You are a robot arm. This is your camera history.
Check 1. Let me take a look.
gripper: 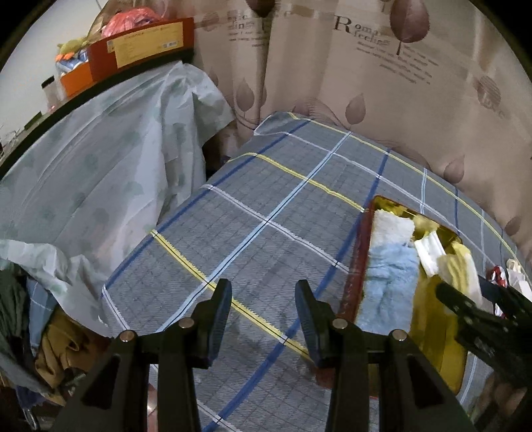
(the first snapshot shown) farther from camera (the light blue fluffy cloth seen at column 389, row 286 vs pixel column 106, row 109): pixel column 106, row 109
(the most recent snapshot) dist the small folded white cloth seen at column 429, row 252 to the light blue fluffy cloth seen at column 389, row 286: 0.12 metres
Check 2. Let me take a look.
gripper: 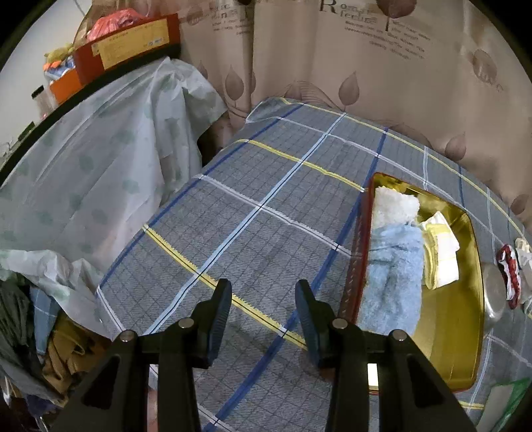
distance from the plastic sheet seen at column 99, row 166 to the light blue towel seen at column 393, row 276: 0.69 metres
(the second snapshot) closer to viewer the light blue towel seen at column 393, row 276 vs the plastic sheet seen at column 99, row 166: the light blue towel
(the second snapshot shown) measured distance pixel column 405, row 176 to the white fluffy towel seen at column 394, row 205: 0.15 metres
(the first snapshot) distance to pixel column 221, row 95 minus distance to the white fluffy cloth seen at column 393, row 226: 0.36 metres
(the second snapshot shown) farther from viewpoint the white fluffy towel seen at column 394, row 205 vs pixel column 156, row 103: pixel column 156, row 103
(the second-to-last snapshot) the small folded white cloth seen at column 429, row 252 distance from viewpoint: 0.22 metres
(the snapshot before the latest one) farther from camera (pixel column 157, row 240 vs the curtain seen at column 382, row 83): the curtain seen at column 382, row 83
